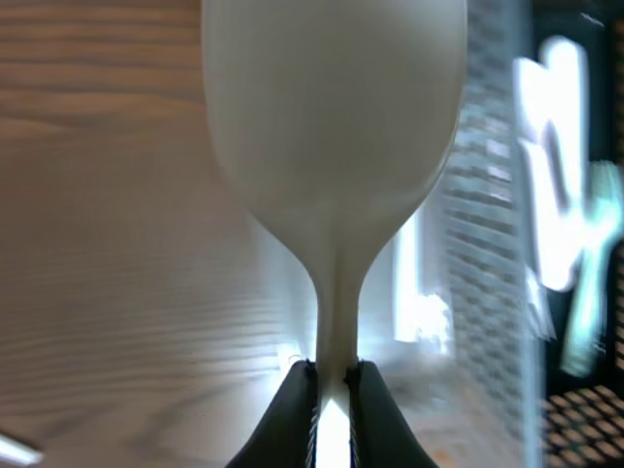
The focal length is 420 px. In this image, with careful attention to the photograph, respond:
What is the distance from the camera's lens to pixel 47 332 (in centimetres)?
27.8

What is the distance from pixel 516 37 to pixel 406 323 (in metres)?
0.203

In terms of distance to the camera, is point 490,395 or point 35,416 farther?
point 35,416

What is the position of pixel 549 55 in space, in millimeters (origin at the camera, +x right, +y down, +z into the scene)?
(153, -115, 265)

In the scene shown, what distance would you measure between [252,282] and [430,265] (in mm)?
124

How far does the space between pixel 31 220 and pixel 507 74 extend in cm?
31.3

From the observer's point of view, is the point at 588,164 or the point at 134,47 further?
the point at 588,164

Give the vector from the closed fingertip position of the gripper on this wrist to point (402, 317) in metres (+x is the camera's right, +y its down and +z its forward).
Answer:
(0.062, 0.026, 0.204)

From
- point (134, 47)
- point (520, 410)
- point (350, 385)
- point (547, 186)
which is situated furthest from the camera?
point (547, 186)

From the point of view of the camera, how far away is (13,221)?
0.265 metres

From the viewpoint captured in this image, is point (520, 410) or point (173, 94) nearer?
point (520, 410)

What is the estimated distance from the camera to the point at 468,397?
291mm

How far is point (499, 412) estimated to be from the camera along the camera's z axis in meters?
0.250

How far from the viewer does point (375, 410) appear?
0.068 meters

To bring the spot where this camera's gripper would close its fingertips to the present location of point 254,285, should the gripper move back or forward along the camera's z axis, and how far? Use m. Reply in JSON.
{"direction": "forward", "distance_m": 0.192}

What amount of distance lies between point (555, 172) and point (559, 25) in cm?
9.3

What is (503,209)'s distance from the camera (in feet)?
0.701

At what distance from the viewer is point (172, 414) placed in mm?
297

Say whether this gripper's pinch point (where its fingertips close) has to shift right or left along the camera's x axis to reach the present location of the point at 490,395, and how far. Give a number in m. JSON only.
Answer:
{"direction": "right", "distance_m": 0.109}

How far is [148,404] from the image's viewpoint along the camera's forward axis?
0.964 feet

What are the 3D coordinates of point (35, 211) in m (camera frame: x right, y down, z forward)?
(-0.170, -0.014, 0.265)

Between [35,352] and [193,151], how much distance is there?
0.168m

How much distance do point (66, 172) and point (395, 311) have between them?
0.232 meters

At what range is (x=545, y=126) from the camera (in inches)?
10.70

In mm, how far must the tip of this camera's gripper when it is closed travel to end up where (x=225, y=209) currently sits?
197

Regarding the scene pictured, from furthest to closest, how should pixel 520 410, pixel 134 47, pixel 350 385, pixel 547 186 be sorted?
pixel 547 186
pixel 134 47
pixel 520 410
pixel 350 385

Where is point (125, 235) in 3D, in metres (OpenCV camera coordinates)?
(-0.119, 0.001, 0.273)
